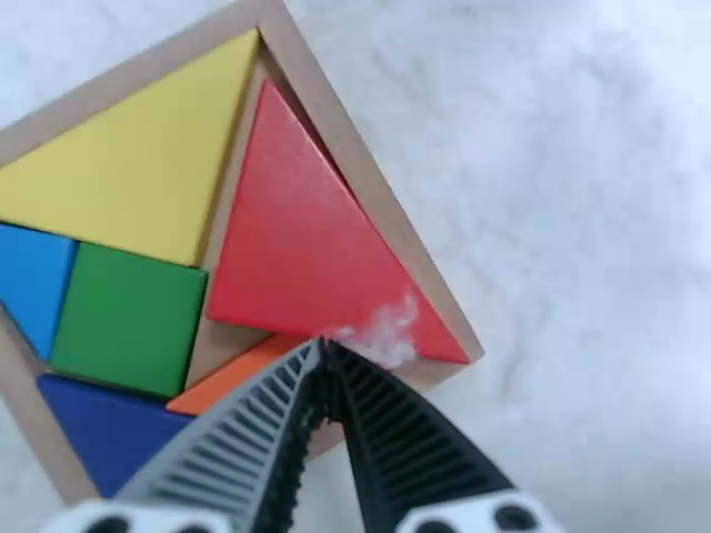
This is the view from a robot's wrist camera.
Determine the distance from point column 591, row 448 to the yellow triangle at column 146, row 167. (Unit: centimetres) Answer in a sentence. The distance is about 15.3 cm.
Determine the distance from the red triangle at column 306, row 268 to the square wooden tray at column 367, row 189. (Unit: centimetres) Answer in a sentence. The distance is about 2.9 cm.
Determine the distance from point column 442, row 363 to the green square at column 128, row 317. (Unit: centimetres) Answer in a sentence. The distance is about 8.9 cm.
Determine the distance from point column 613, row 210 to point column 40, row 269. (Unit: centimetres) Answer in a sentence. The distance is about 16.6 cm.
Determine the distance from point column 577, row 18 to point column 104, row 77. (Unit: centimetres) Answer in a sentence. The distance is about 13.9 cm.
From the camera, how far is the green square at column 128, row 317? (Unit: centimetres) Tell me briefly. Roughly 14.1 cm.
